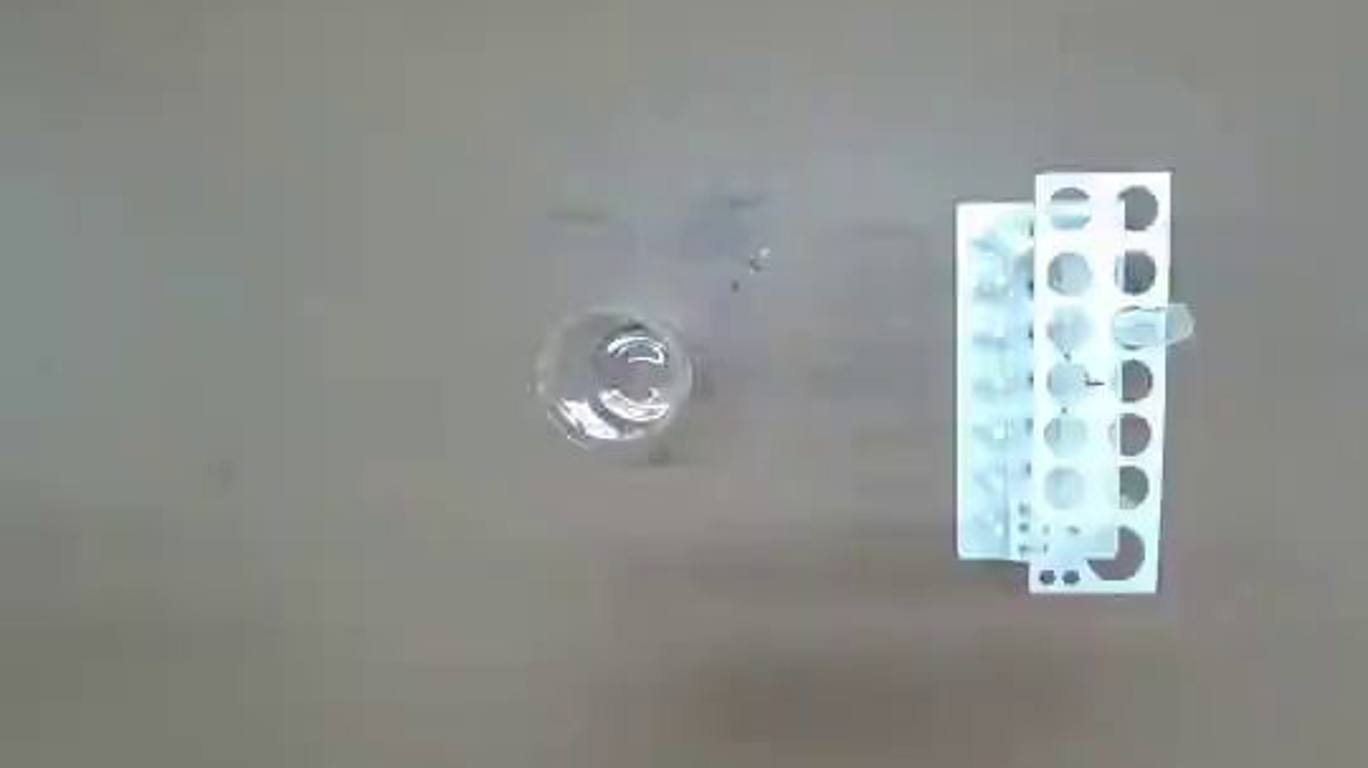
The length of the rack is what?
22.0 centimeters.

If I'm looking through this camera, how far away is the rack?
51.5 centimeters.

